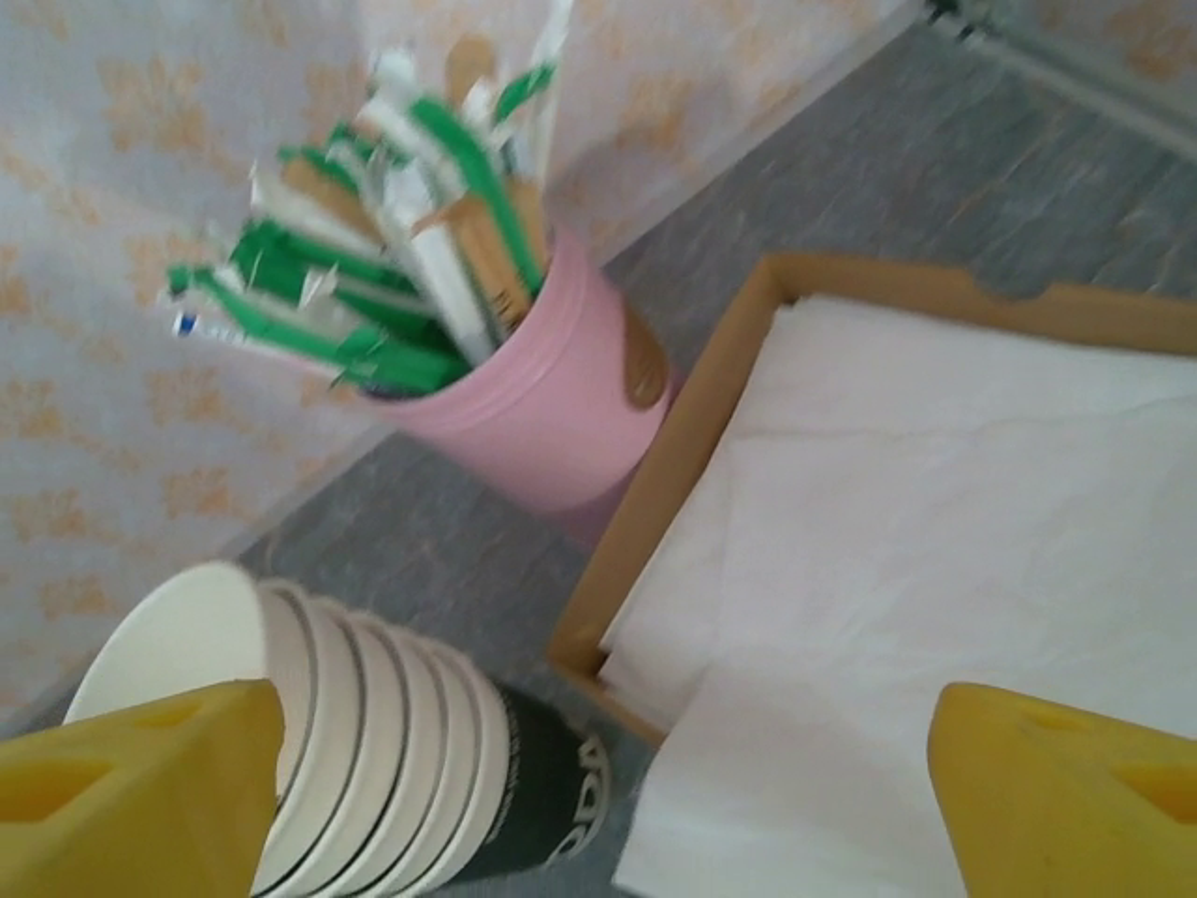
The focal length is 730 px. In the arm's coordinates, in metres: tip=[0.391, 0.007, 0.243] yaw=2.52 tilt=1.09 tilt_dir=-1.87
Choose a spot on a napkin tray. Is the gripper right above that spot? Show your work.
Napkin tray: pixel (696, 457)
Going straight down, the gripper lands at: (904, 815)
Gap right in the image ≈ -0.068 m
Gap up in the image ≈ 0.157 m
Image right, in the arm's axes = (cos(yaw), sin(yaw)) = (cos(2.52), sin(2.52)) = (-0.813, 0.582)
Image up, in the arm's axes = (-sin(yaw), cos(yaw)) = (-0.582, -0.813)
Move = gap right × image right + gap up × image up = -0.068 × (-0.813, 0.582) + 0.157 × (-0.582, -0.813) = (-0.036, -0.167) m
Target = tip + move = (0.391, 0.007) + (-0.036, -0.167) = (0.355, -0.160) m
Distance to move = √((-0.036)² + (-0.167)²) = 0.171 m
Lined up (within 0.02 m)? 0.171 ≥ 0.02, so no
